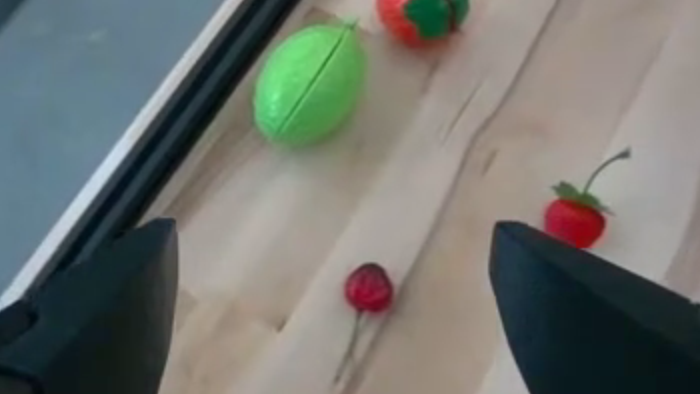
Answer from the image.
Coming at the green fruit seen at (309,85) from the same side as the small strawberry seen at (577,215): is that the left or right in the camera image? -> Right.
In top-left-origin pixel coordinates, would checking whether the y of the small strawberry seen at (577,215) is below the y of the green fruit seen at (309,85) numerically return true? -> No.
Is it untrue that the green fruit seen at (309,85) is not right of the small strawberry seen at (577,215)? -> No.
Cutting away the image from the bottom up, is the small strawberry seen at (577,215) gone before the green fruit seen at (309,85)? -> Yes.
